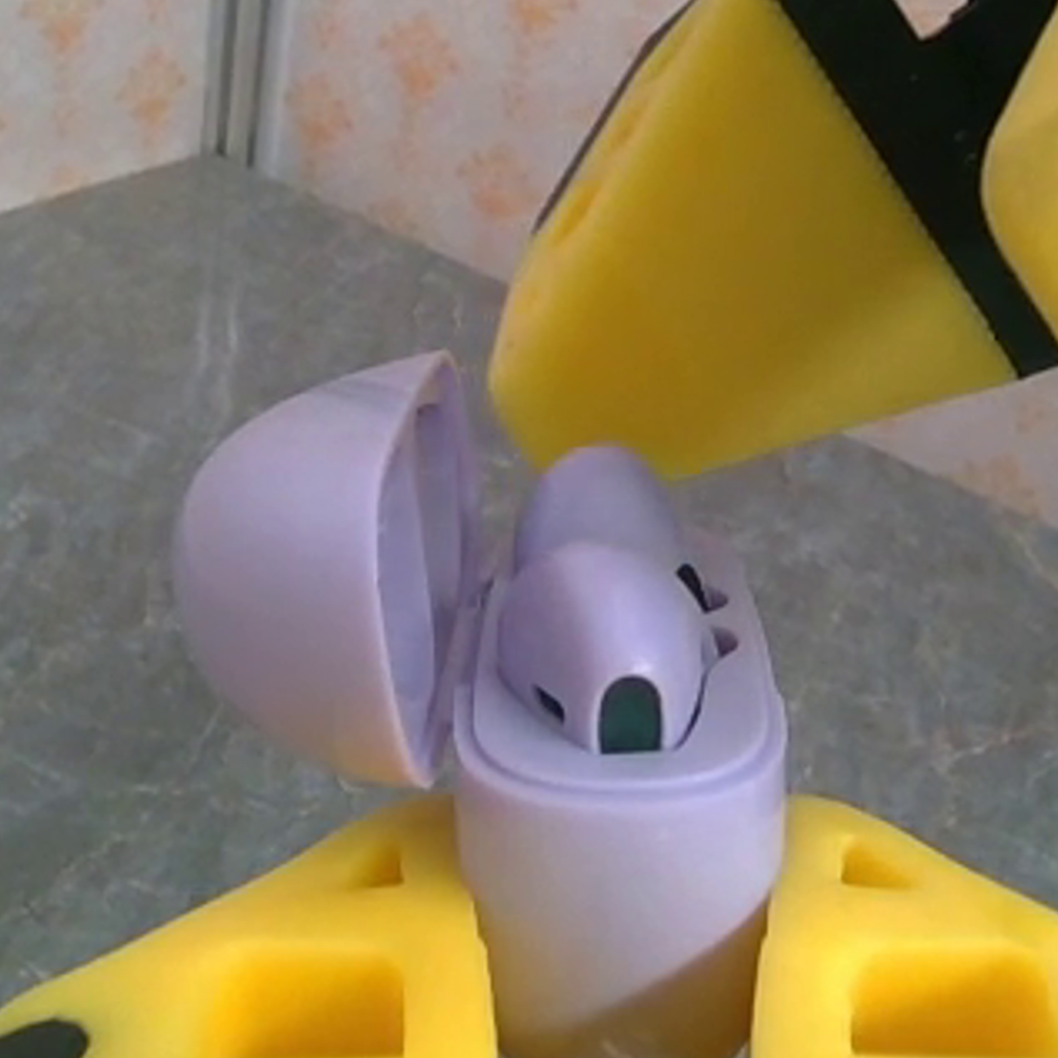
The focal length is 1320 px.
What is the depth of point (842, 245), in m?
0.146
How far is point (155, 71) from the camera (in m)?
0.829
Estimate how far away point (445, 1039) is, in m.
0.062
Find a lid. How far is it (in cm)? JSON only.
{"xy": [328, 569], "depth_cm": 7.2}
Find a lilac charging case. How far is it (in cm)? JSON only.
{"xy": [579, 659], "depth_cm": 7.4}
